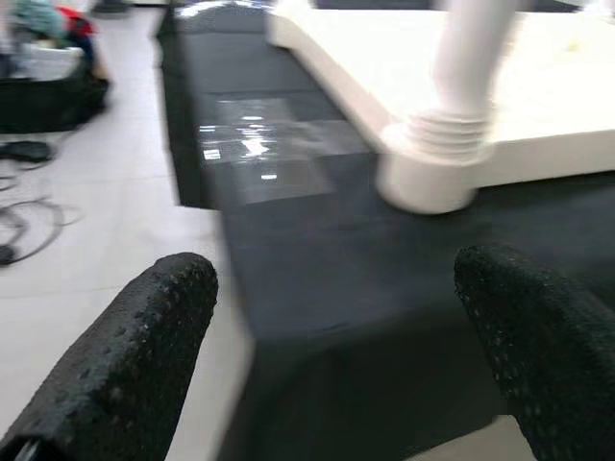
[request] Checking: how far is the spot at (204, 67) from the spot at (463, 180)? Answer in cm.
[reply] Close to 31.1 cm.
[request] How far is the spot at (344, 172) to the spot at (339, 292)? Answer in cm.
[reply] About 10.9 cm apart.
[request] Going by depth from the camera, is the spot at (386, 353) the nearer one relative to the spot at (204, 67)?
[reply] yes
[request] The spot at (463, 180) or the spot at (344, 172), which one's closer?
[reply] The spot at (463, 180).
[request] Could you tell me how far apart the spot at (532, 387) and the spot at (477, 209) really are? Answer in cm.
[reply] They're about 18.8 cm apart.
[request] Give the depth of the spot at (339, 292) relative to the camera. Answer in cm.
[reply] About 18.4 cm from the camera.
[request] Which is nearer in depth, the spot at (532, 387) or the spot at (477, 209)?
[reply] The spot at (532, 387).
